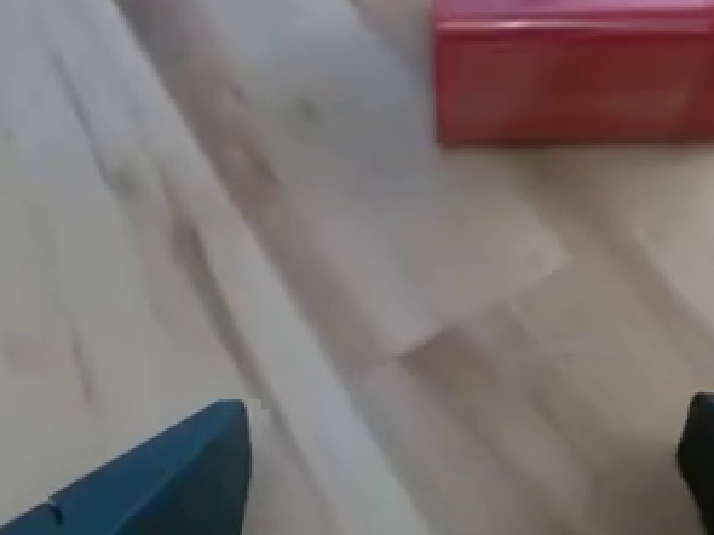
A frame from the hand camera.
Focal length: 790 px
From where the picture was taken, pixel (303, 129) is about 14.1 cm away.
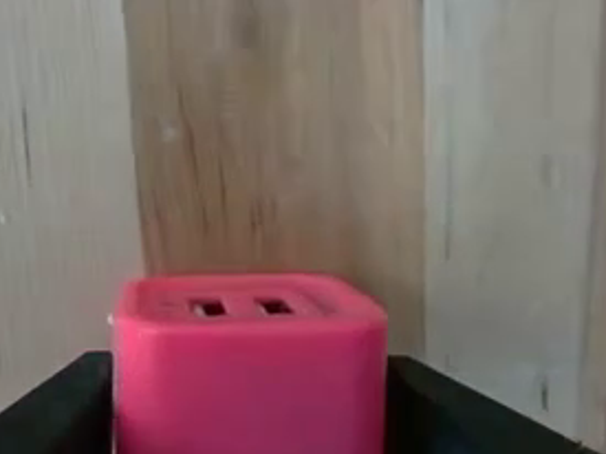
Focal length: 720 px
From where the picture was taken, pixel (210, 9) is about 10.5 cm away.
